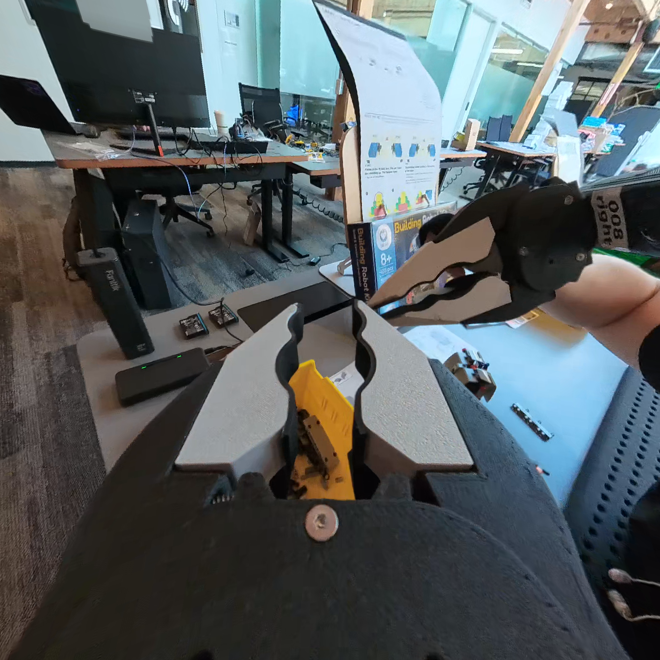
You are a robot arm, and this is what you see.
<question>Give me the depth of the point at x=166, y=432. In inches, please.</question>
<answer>2.8in</answer>
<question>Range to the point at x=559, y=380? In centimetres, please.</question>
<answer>56.9cm</answer>
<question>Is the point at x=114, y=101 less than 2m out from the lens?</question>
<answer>yes</answer>
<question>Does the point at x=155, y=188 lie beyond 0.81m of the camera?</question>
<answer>yes</answer>
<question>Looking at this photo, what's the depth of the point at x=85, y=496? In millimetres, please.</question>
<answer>904mm</answer>
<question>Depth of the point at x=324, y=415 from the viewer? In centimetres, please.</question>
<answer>37.8cm</answer>
